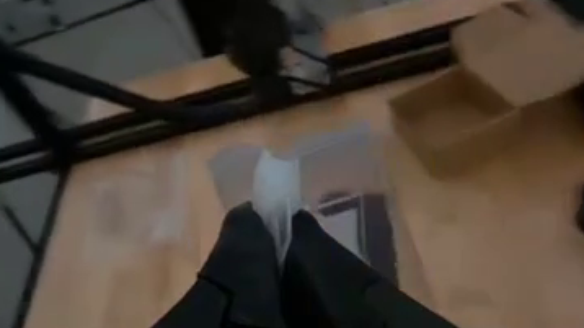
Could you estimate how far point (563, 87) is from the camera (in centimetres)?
58.7

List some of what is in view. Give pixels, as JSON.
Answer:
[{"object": "clear bag", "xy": [273, 178]}]

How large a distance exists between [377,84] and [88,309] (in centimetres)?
49.7

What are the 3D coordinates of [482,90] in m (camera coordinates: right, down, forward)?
(0.223, -0.088, 0.663)

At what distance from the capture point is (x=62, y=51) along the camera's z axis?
2.732 m

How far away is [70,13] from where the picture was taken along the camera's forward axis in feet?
9.800

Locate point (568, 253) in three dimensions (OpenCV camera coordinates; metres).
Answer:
(0.262, 0.085, 0.551)

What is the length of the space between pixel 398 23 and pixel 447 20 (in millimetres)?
71

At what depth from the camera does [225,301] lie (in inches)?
2.59

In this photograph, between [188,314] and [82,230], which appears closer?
[188,314]

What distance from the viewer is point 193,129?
2.671ft

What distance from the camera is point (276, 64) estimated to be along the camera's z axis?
29.58 inches

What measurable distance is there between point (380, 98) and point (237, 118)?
8.37 inches

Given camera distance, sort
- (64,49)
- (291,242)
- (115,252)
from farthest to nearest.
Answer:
1. (64,49)
2. (115,252)
3. (291,242)

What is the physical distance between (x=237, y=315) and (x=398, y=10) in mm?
861

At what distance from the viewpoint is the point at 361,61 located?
0.797 meters

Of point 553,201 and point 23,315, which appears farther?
point 23,315

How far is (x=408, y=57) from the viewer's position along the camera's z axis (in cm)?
77.9
